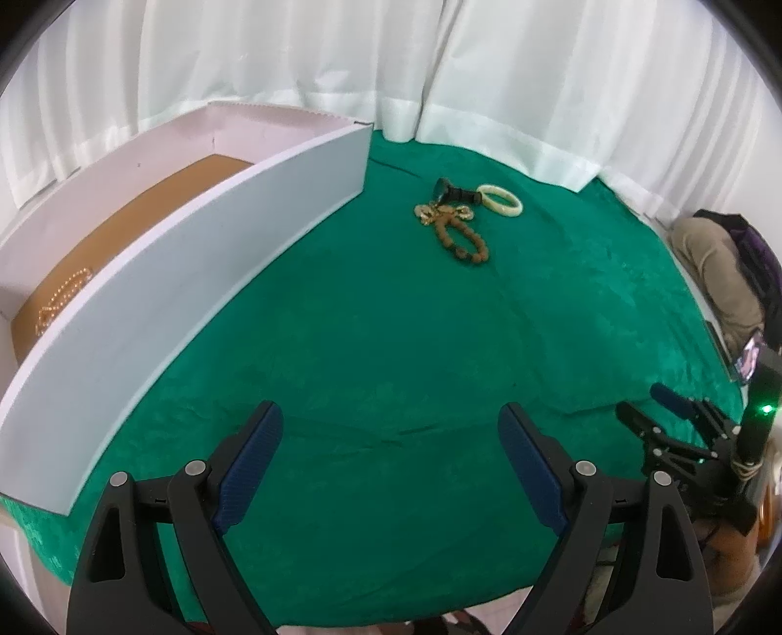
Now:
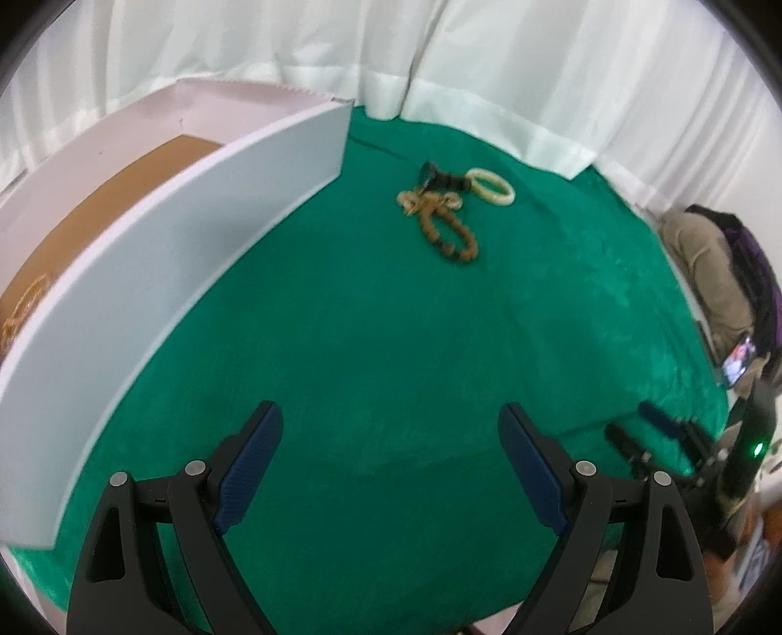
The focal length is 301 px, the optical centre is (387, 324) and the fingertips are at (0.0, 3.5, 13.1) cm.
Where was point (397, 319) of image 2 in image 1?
[415, 311]
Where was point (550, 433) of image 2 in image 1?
[557, 415]
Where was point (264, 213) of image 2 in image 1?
[292, 225]
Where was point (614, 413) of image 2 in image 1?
[622, 398]
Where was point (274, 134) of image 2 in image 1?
[307, 151]
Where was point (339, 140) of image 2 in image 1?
[362, 160]
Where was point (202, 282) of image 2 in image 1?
[232, 285]
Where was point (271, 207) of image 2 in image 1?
[298, 219]
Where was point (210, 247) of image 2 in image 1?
[241, 255]
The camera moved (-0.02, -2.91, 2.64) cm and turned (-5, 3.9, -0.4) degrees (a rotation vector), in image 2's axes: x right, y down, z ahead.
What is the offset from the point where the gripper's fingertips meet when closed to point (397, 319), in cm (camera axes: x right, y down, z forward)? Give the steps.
In image 1: (415, 311)
Lens distortion: small
Corrected for the turn = (415, 311) rotated by (5, -3.9, 0.4) degrees = (395, 285)
Shift in y = 285 - 319 = -34 px
Pixels from centre = 285 - 324 = -39 px
Depth = (focal length * move down - pixels from centre * move ahead) / shift = (301 * (-2.91) - (-39) * 2.64) / (-34) = (-875.91 - (-102.96)) / (-34) = -772.95 / (-34) = 22.7 cm
Right of the camera = (x - centre x) * depth / focal length = (397 - 387) * 22.7 / 301 = 0.8 cm
Down from the camera = (y - centre y) * depth / focal length = (319 - 324) * 22.7 / 301 = -0.4 cm
Offset = (right, down, depth) - fingertips = (0.8, -0.4, 22.7) - (0.0, 3.5, 13.1) = (0.8, -3.9, 9.6) cm
If I closed now, would that point be between the fingertips? no
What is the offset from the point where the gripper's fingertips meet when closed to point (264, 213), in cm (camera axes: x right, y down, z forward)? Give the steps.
In image 1: (292, 225)
Lens distortion: too large to triangulate
Depth ~ 22.6 cm
Right of the camera ~ -10.4 cm
Down from the camera ~ -9.4 cm
Offset = (right, down, depth) - fingertips = (-10.4, -9.4, 22.6) - (0.0, 3.5, 13.1) = (-10.4, -12.9, 9.5) cm
If I closed now, would that point be between the fingertips? no
